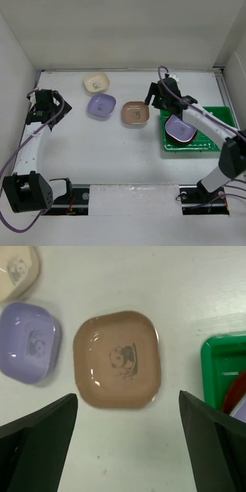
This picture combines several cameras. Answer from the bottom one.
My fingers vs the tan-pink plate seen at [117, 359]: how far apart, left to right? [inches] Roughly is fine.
1 inch to the left.
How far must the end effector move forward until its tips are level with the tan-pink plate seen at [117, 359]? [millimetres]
147 millimetres.
